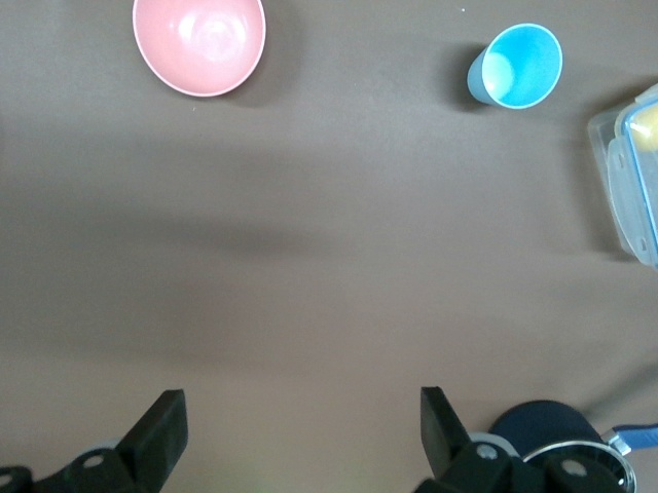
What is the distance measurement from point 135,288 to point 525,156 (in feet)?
1.76

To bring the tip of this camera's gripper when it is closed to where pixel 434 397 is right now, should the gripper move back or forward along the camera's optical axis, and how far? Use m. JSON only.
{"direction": "back", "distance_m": 0.029}

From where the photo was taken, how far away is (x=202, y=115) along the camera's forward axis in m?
0.48

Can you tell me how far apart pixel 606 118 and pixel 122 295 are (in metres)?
0.64

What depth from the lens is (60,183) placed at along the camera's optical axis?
0.50 metres

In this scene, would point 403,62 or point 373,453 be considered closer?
point 403,62

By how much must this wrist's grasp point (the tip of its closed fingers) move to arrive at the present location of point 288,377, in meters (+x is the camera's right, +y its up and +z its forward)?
(-0.052, -0.128, 0.411)

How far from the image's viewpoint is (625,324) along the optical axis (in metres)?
0.54

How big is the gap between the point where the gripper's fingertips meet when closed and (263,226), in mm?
367

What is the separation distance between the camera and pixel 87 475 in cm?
9.7

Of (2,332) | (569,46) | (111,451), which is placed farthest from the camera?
(2,332)

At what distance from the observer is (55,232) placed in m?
0.52

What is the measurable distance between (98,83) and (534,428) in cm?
71.0

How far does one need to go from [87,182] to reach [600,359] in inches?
28.99

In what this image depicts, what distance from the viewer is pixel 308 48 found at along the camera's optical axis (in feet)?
1.49

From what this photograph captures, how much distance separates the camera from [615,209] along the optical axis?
44.9cm

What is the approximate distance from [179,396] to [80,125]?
1.532ft

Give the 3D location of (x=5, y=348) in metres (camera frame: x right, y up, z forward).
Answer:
(-0.472, -0.146, 0.571)

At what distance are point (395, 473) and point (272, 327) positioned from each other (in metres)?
0.32

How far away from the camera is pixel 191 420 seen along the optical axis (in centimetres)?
60.1

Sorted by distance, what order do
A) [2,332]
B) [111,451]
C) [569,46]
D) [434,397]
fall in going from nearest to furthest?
1. [111,451]
2. [434,397]
3. [569,46]
4. [2,332]

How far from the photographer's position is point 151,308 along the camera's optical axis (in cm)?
54.9

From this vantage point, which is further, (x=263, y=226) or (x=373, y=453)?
(x=373, y=453)

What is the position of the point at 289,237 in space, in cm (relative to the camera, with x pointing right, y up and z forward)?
(-5.4, 1.3, 51.6)

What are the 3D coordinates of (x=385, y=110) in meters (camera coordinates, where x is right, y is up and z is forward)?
(0.064, 0.164, 0.472)

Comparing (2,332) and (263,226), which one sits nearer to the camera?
(263,226)

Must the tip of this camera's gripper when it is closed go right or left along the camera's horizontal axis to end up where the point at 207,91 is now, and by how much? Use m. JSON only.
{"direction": "left", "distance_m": 0.123}
